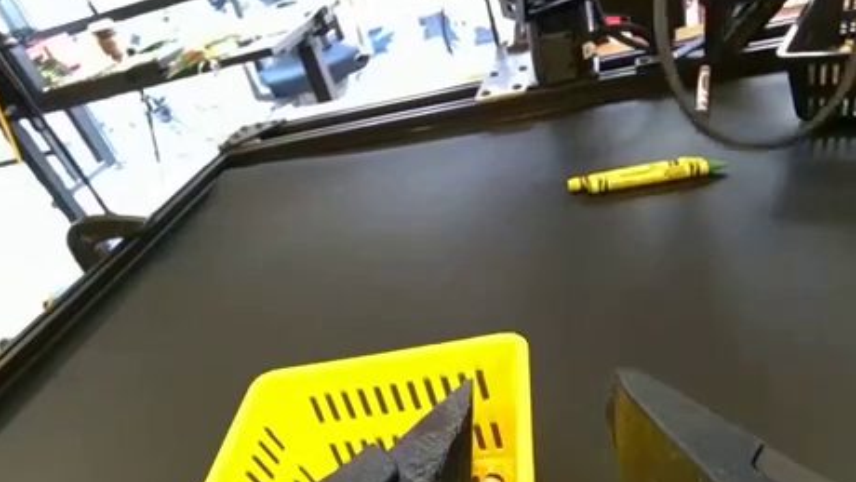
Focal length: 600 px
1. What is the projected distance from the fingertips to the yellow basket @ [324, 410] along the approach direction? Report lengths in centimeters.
Approx. 12.0 cm
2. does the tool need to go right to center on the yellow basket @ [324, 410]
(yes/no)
No
